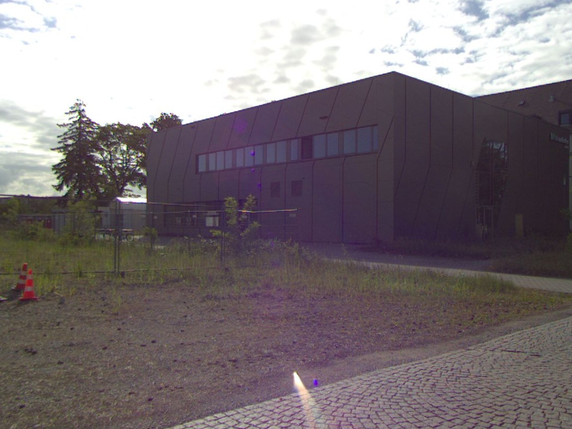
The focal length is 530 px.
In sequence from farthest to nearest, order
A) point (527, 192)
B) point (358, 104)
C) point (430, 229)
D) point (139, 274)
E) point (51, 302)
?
point (527, 192), point (358, 104), point (430, 229), point (139, 274), point (51, 302)

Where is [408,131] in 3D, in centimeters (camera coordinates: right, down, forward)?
(748, -488, 3275)

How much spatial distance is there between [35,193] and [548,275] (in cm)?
1405

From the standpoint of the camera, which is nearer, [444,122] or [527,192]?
[444,122]

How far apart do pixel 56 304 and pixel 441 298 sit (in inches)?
283

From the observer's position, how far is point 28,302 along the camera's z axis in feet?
27.7

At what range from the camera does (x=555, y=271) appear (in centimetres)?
1675

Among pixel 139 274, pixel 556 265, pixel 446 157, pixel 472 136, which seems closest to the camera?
pixel 139 274

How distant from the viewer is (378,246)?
26.4m

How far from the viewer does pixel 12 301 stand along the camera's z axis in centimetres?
867

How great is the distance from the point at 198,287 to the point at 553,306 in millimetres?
6778

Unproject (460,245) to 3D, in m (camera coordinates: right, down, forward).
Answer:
(7.77, 1.33, 23.99)

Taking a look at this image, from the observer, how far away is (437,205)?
3517 cm

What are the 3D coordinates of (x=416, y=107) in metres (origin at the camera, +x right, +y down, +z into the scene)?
(8.05, -6.37, 33.11)

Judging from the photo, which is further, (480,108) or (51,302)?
(480,108)

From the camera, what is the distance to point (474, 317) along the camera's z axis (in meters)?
8.58

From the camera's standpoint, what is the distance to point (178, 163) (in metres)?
48.5

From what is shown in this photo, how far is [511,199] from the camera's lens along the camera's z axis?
4283cm

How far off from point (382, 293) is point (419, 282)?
1.55 m

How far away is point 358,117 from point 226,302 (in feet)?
84.2

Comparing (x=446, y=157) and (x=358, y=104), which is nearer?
(x=358, y=104)

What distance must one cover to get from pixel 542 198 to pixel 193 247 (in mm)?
36795

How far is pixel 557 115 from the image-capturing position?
6304 cm
